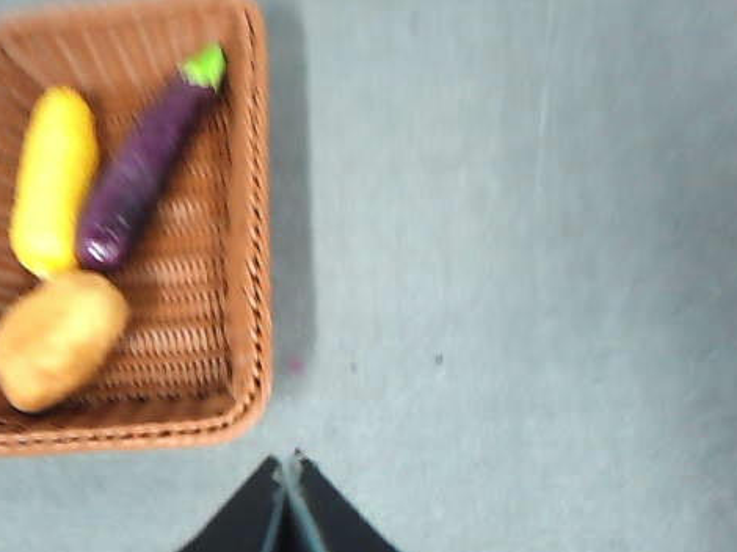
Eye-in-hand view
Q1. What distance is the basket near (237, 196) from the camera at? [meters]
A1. 0.435 m

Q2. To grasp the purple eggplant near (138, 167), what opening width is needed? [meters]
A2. 0.034 m

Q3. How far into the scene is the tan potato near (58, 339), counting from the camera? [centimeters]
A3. 39.6 cm

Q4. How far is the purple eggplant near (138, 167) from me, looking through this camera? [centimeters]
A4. 43.7 cm

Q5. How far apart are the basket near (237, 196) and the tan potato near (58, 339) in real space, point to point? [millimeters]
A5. 136 mm

